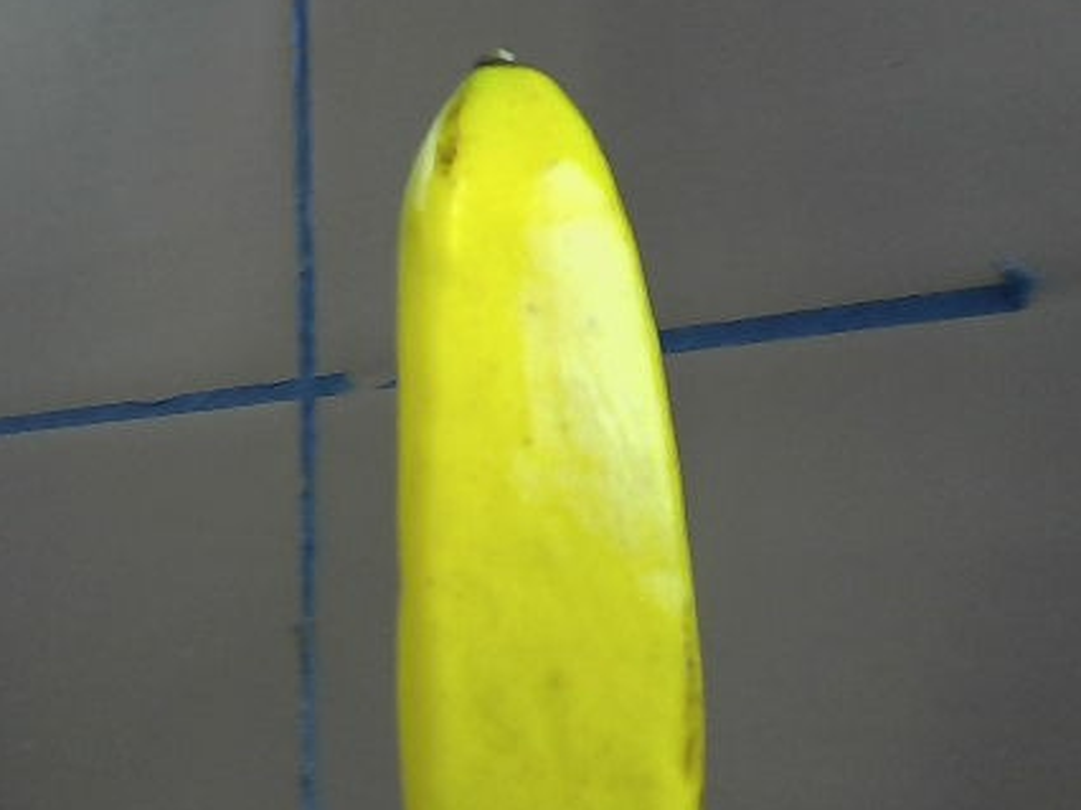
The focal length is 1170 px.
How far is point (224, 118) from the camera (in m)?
0.611
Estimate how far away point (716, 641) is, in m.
0.429
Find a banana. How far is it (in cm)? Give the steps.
Position in the image: (551, 724)
Edges: (399, 497), (681, 497)
Apparent span = 681 - 399 = 282 px
True span ≈ 2.8 cm
Depth = focal length * true span / apparent span = 1170 * 2.8 / 282 = 11.6 cm
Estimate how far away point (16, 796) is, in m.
0.605
